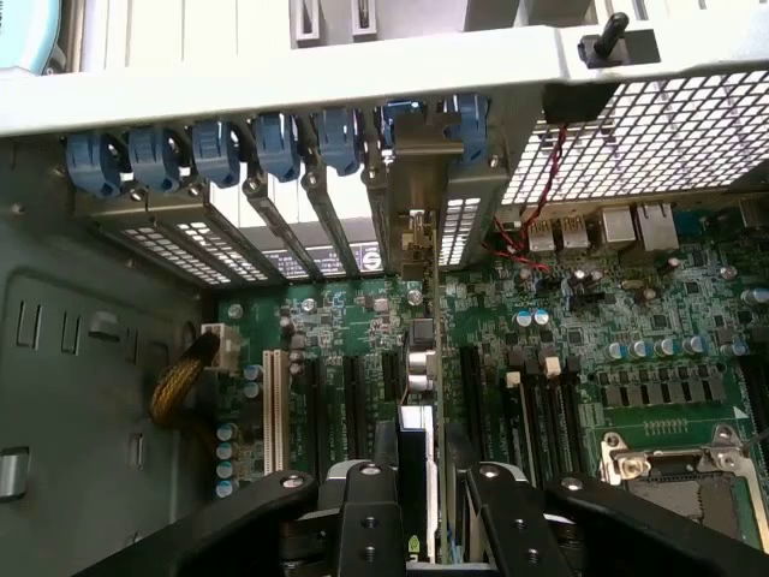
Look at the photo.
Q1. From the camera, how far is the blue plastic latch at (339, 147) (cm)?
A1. About 14.7 centimeters

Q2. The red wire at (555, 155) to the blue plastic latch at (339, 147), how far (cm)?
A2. About 7.2 centimeters

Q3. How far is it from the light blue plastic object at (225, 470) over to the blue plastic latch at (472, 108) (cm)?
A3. About 20.4 centimeters

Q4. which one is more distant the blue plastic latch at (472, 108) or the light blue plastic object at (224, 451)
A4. The light blue plastic object

